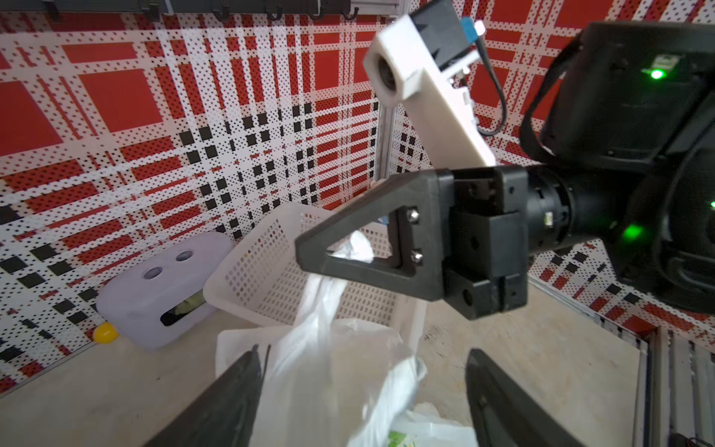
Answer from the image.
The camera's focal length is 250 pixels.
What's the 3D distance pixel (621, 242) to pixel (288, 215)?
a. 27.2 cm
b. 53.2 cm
b
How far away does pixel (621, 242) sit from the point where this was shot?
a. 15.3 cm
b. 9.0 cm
a
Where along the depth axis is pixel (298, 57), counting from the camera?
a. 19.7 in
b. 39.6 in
a
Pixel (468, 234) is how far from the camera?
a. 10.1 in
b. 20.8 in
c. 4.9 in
c
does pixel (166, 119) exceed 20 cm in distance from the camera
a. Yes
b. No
a
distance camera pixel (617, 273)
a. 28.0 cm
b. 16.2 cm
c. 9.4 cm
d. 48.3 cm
b
